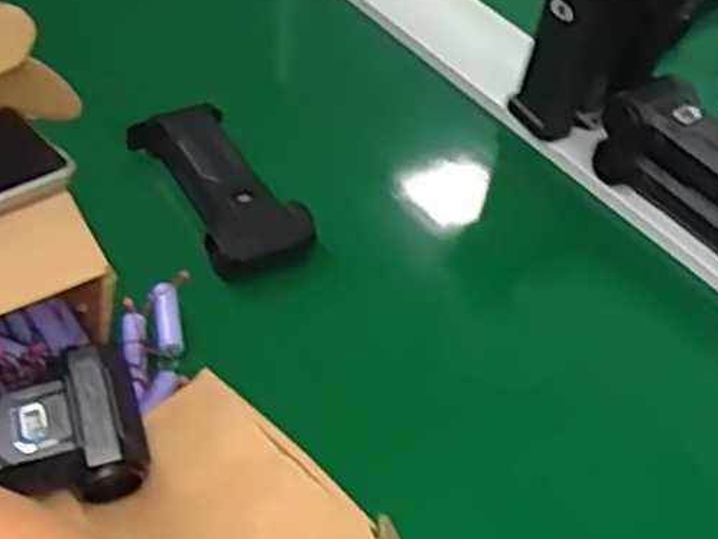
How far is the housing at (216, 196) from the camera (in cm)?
68.4
